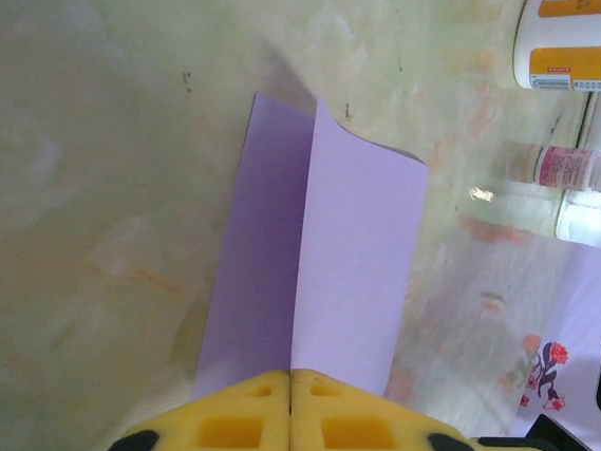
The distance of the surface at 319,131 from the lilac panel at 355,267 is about 5.0 centimetres.
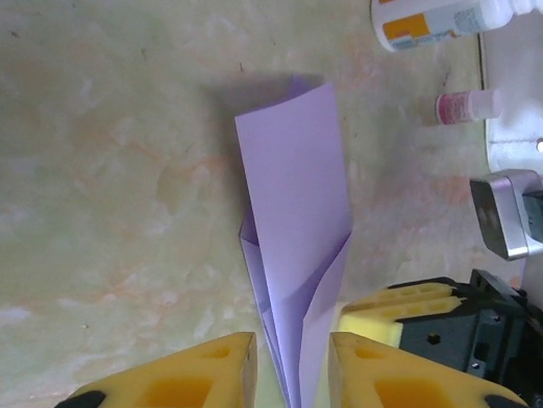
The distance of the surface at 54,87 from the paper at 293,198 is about 11.9 centimetres.
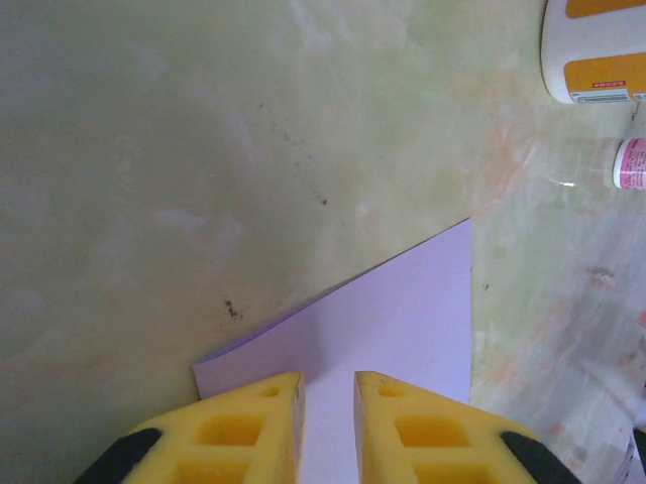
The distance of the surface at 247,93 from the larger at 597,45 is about 12.1 centimetres.
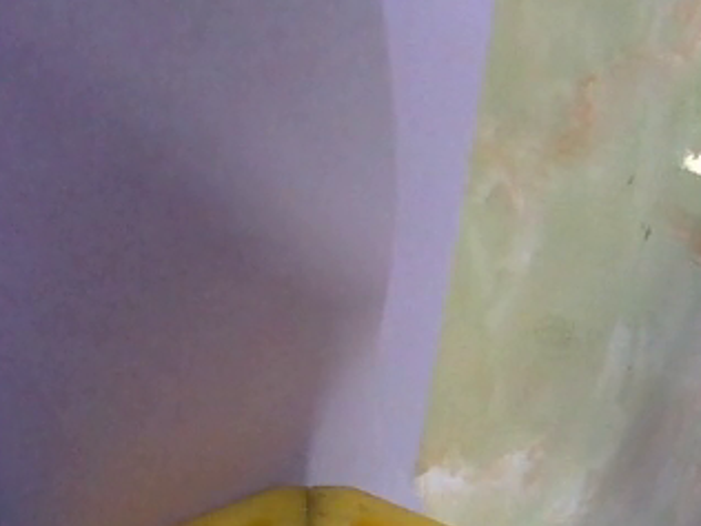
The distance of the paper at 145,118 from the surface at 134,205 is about 0.7 centimetres.
